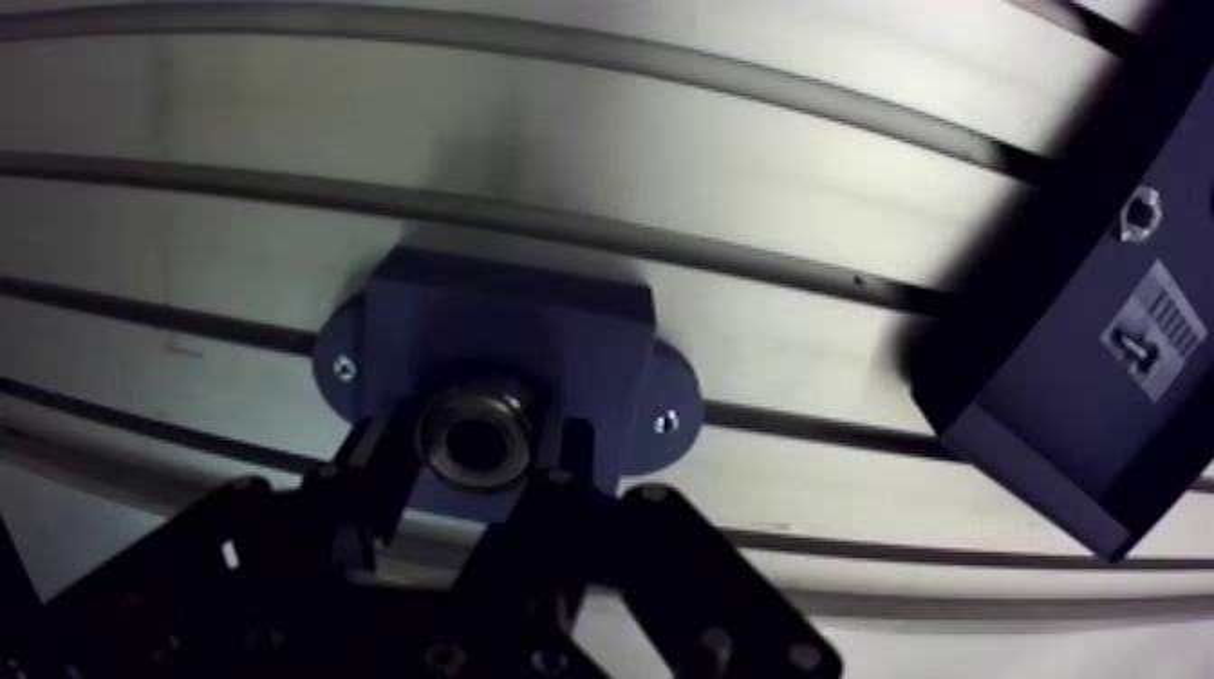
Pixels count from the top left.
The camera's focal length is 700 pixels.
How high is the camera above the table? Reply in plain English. The lens's height over the table is 181 mm.
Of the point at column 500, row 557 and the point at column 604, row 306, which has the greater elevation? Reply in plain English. Of the point at column 500, row 557 and the point at column 604, row 306, the point at column 500, row 557 is higher.
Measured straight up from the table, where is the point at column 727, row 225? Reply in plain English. The point at column 727, row 225 is 0 mm above the table.
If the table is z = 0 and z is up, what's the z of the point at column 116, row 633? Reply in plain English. Relative to the table, the height of the point at column 116, row 633 is 127 mm.
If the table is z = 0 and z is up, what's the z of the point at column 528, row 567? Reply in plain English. Relative to the table, the height of the point at column 528, row 567 is 107 mm.
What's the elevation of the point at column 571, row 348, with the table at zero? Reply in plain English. Measured up from the table, the point at column 571, row 348 is at 25 mm.
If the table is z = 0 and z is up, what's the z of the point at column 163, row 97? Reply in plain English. Relative to the table, the height of the point at column 163, row 97 is 0 mm.
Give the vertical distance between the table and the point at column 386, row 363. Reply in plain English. Measured up from the table, the point at column 386, row 363 is at 25 mm.
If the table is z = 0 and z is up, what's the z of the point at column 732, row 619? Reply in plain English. Measured up from the table, the point at column 732, row 619 is at 114 mm.
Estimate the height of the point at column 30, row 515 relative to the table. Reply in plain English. Measured up from the table, the point at column 30, row 515 is at 15 mm.
